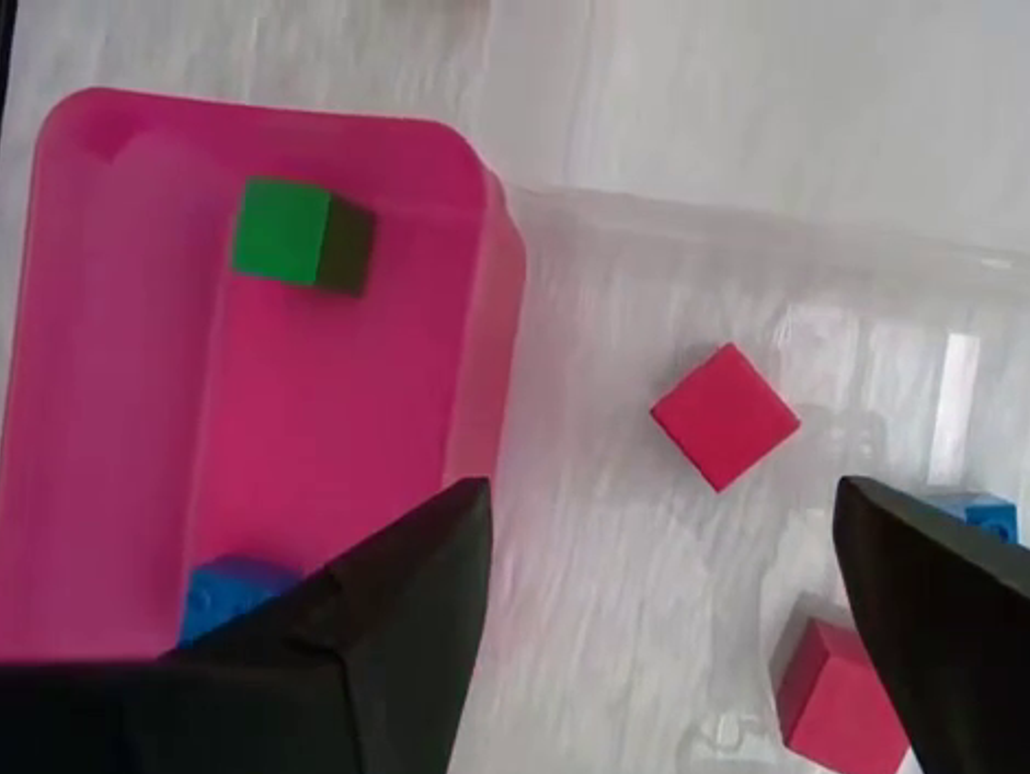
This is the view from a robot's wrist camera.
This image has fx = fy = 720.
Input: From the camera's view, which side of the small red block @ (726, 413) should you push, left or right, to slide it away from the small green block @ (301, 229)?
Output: Left
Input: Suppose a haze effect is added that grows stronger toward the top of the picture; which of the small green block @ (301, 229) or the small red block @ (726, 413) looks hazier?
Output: The small green block
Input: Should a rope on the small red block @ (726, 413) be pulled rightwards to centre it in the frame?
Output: No
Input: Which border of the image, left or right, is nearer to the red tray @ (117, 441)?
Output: Left
